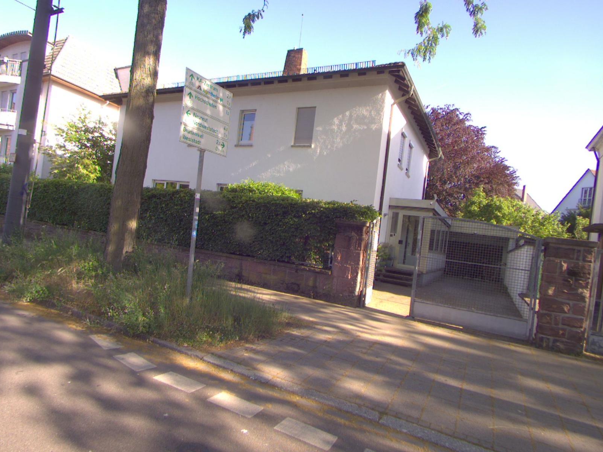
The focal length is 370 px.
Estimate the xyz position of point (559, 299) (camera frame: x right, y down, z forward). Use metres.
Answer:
(4.28, 1.18, 6.31)

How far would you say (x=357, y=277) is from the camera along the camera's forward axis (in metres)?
7.83

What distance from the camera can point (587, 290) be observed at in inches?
243

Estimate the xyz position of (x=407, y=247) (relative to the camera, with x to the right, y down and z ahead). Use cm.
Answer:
(466, 91, 1647)

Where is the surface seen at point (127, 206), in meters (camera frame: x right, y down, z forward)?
(-2.99, -0.32, 6.30)

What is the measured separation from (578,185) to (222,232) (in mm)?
58506

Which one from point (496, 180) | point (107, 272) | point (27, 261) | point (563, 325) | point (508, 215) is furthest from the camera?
point (496, 180)

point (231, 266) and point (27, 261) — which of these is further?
point (231, 266)

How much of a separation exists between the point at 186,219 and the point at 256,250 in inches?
90.3

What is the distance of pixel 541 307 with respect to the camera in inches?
260

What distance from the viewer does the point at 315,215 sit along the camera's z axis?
8.87 metres

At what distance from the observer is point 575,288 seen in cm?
622

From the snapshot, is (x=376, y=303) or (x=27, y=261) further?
(x=376, y=303)

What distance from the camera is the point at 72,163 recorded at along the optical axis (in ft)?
62.2

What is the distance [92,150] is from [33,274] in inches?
594

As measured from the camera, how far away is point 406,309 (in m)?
8.61

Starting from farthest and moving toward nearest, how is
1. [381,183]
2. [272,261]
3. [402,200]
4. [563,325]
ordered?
[402,200], [381,183], [272,261], [563,325]

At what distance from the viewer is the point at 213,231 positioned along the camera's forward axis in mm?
9595

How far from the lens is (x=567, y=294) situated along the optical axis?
6.26 m

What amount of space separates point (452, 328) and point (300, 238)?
12.0ft

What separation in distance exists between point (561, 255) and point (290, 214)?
517cm

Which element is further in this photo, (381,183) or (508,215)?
(508,215)

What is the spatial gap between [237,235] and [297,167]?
5777 millimetres
